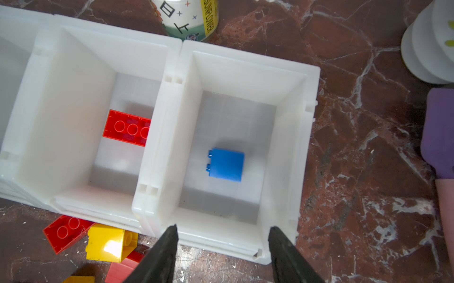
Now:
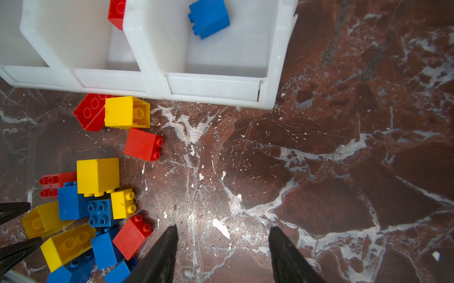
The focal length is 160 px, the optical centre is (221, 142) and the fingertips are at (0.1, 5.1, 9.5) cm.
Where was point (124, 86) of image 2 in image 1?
[115, 221]
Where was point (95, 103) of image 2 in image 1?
[74, 223]
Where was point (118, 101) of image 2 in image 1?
[106, 234]
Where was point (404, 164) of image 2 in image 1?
out of view
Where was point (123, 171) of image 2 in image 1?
out of view
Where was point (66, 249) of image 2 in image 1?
out of view
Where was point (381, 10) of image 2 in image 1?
[349, 173]
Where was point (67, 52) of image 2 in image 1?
[50, 181]
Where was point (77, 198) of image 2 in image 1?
out of view
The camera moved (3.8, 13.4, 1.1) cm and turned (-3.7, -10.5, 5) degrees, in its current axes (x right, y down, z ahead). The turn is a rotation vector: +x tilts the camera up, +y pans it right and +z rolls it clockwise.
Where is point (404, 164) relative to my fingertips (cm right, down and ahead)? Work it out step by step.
Match in image 1: out of view, so can't triangulate
Depth by eye: about 15.4 cm
Right of the camera = (x - centre x) * depth / focal length = (404 - 221) * 15.4 / 160 = 17.6 cm
Down from the camera = (y - centre y) * depth / focal length = (164 - 142) * 15.4 / 160 = 2.1 cm
Offset = (right, down, depth) - fingertips = (17.6, 2.1, 15.4) - (0.1, 5.1, 9.5) = (17.5, -3.0, 5.9) cm
Would the fingertips close on that exact spot? no
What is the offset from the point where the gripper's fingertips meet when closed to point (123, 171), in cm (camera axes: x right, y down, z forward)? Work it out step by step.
Match in image 1: out of view, so can't triangulate
Depth by eye: about 22.1 cm
Right of the camera: about -13.7 cm
Down from the camera: about 3.9 cm
Offset = (right, down, depth) - fingertips = (-13.7, 3.9, 22.1) - (0.1, 5.1, 9.5) = (-13.8, -1.2, 12.6) cm
Would the fingertips close on that exact spot? no
